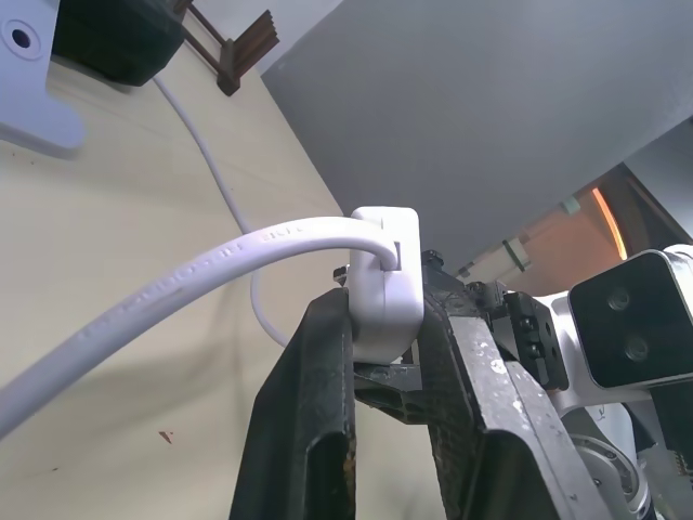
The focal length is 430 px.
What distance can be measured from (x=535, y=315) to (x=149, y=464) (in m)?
0.163

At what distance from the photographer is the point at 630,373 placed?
0.153m

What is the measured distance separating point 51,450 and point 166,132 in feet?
0.851

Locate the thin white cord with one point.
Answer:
(194, 271)

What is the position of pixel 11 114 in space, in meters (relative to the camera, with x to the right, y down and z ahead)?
(-0.151, -0.067, 0.189)

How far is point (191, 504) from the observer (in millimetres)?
174

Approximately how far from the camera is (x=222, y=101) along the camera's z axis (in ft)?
1.615

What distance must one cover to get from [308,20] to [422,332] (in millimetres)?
797

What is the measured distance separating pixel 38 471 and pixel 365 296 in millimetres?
128

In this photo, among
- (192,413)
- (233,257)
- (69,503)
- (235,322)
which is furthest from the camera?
(235,322)

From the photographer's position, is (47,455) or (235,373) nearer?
(47,455)

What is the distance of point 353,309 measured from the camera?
0.085 metres

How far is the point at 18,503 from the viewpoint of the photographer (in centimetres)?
12.5

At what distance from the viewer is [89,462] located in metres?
0.148

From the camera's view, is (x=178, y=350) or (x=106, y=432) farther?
(x=178, y=350)

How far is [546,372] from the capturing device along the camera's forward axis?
157mm

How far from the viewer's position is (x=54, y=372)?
63mm

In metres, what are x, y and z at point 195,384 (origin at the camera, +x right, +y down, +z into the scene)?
(-0.075, 0.061, 0.212)
